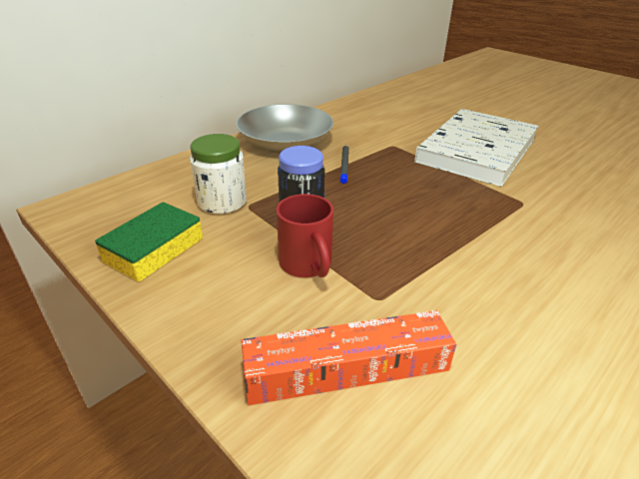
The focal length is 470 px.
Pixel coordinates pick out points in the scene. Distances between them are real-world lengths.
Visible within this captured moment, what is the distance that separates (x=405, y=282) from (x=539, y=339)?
0.15 metres

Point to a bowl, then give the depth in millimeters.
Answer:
(284, 126), 896 millimeters

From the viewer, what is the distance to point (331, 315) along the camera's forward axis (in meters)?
0.51

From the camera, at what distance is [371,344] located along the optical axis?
0.42m

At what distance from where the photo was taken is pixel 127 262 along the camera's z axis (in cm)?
53.3

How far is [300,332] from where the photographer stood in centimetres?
43.3

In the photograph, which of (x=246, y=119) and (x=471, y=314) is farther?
(x=246, y=119)

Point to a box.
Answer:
(345, 356)

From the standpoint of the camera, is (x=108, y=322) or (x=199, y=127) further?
(x=199, y=127)

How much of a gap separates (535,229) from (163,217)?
0.50 m

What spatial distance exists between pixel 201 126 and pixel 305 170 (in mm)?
522

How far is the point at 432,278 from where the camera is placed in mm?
557

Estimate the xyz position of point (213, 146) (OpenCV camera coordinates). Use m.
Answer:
(-0.142, -0.125, 0.623)

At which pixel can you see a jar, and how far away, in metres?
[218, 173], 0.619 metres

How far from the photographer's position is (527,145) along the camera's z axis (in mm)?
839

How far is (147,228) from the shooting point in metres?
0.57

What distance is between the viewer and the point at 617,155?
83.7cm

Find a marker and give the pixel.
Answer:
(344, 165)

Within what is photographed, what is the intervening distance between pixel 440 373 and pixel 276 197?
36.7 cm

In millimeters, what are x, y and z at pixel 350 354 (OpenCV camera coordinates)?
(28, 102, 413)

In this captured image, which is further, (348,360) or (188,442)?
(188,442)
